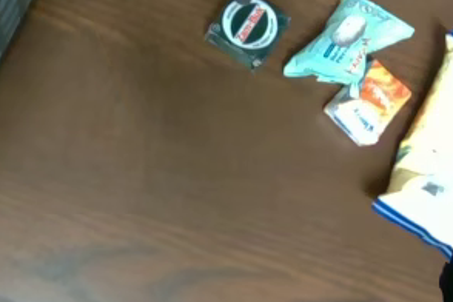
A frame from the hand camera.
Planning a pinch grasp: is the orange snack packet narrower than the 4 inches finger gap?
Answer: yes
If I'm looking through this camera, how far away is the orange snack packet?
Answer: 18.9 inches
